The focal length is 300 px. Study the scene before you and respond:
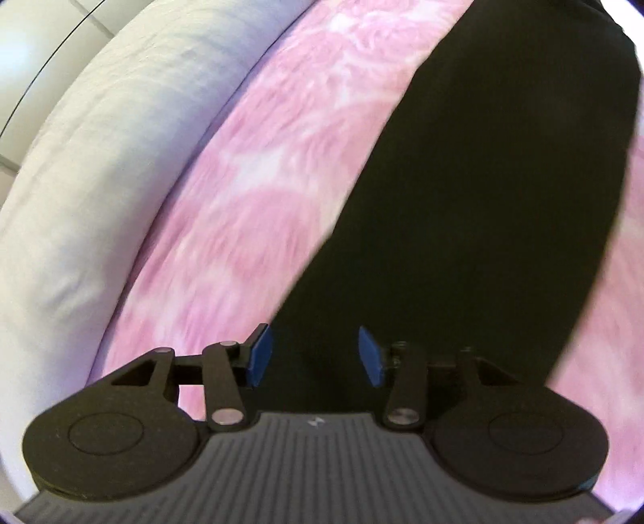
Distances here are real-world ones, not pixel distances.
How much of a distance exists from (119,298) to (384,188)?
30.7 centimetres

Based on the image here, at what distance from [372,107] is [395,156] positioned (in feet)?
0.24

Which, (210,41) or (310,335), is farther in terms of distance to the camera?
(210,41)

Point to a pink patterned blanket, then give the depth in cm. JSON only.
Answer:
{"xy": [250, 194], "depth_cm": 28.1}

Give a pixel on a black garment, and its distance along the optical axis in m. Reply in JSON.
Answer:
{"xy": [482, 181], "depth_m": 0.191}

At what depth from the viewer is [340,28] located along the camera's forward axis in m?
0.31

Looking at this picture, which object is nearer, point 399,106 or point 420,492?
point 420,492

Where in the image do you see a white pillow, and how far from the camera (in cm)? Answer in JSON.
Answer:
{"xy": [93, 161], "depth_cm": 25.7}

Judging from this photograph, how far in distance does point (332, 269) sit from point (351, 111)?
0.16 metres

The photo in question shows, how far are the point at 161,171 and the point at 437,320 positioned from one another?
0.31 meters

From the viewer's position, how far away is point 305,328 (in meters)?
0.21

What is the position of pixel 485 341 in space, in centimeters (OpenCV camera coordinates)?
(10.8, 5.0, 16.8)

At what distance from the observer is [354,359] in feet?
0.65

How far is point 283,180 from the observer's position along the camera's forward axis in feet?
0.89

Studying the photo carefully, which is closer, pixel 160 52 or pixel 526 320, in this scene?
pixel 526 320

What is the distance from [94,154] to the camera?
25.7 centimetres

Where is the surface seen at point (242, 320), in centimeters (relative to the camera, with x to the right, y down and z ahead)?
(-6.4, 4.8, 24.9)

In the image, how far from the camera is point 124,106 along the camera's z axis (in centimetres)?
26.3

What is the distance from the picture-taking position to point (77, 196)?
0.826ft

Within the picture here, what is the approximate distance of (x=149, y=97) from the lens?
267mm
